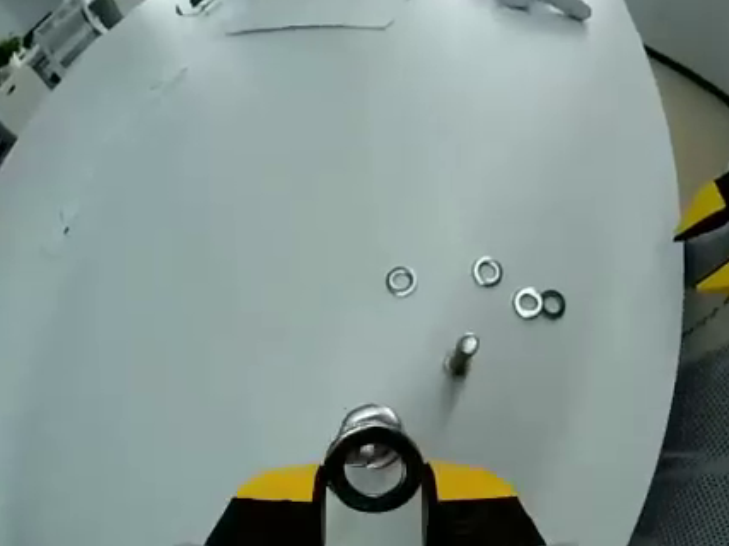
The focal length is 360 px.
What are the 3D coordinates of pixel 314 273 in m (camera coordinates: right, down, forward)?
(-0.033, 0.000, 0.242)

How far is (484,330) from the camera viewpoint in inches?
8.27

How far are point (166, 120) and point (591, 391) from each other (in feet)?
1.572

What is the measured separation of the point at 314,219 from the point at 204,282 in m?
0.096

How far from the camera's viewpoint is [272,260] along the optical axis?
0.822 feet

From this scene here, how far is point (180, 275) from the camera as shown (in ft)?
0.853

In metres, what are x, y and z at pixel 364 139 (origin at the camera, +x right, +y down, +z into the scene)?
(0.000, -0.110, 0.282)

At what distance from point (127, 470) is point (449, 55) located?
0.476 meters

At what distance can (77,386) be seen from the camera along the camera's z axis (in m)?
0.238

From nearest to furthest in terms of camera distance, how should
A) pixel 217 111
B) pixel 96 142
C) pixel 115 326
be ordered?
pixel 115 326
pixel 217 111
pixel 96 142

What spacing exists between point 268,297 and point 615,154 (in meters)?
0.306

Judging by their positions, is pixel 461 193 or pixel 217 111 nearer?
pixel 461 193

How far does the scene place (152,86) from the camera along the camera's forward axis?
396mm

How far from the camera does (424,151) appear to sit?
26.8cm

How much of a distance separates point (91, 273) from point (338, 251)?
254mm

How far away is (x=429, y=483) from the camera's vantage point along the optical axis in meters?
0.085

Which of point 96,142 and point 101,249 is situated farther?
point 96,142

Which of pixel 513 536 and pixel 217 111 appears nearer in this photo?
pixel 513 536

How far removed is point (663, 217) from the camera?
0.711 ft

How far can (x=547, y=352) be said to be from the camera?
198 millimetres

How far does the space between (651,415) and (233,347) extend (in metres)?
0.289

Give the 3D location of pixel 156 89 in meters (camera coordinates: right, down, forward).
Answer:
(-0.282, -0.259, 0.388)

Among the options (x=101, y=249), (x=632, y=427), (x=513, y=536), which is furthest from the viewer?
(x=101, y=249)
